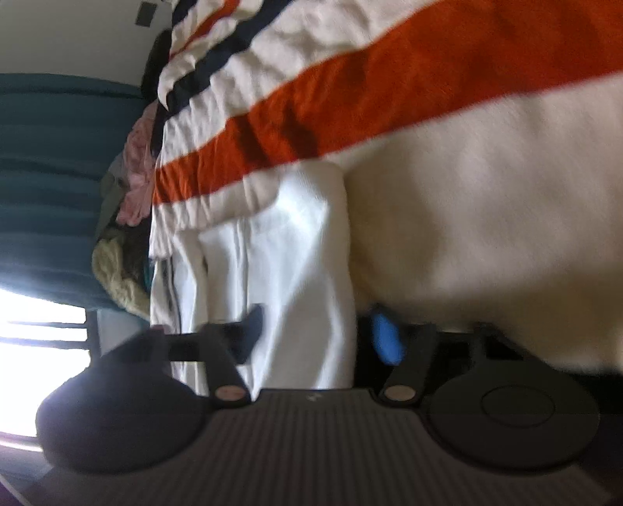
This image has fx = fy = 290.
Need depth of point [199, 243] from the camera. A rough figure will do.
32 cm
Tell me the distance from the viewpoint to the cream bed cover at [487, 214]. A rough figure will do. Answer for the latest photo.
11 cm
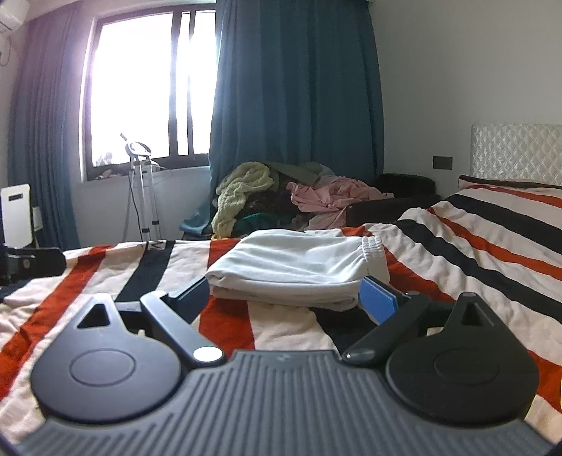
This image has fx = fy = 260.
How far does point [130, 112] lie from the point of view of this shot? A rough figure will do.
168 cm
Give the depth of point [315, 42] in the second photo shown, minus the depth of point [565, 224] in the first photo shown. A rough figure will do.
166 cm
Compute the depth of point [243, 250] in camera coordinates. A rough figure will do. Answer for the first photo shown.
25 cm
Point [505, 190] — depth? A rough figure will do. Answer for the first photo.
10 cm
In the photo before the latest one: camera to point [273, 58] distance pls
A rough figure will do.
26 cm
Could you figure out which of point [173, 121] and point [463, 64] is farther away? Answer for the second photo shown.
point [173, 121]
